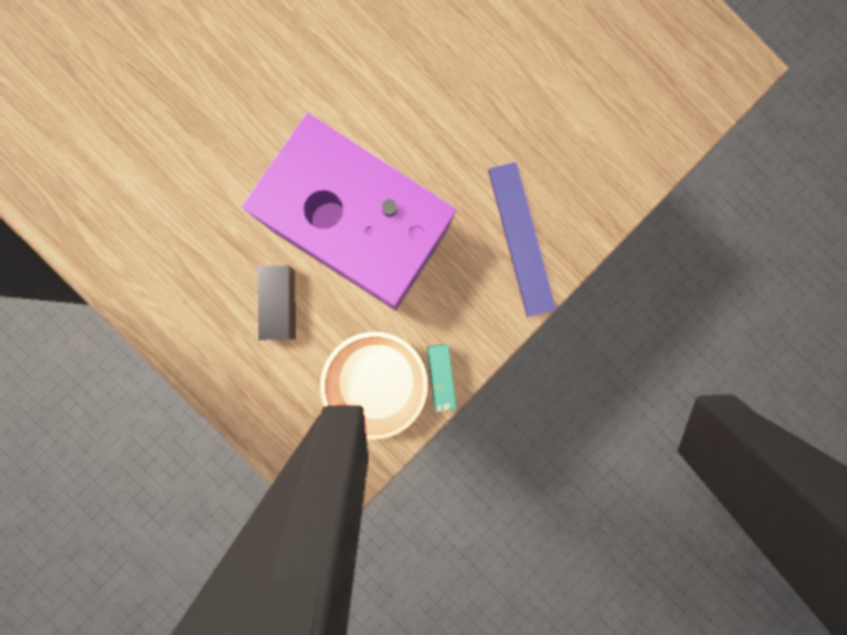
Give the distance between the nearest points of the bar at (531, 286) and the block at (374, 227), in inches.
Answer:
2
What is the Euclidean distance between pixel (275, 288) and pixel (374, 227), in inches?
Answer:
4
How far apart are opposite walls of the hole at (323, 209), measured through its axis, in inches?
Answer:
1
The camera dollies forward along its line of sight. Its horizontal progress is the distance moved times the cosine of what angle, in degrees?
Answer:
86
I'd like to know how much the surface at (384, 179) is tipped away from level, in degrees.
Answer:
0
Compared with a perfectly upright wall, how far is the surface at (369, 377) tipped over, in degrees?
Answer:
90
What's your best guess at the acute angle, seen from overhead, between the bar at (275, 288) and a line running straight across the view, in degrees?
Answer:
89
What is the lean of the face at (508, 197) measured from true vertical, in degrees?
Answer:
90
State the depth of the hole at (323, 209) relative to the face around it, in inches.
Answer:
1
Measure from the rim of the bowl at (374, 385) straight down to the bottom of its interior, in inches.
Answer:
1
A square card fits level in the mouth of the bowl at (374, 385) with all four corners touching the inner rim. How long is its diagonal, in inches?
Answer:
3
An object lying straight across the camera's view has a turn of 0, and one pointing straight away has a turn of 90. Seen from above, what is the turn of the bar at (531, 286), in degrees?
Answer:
76
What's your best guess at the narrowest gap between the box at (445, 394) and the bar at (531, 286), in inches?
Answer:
3
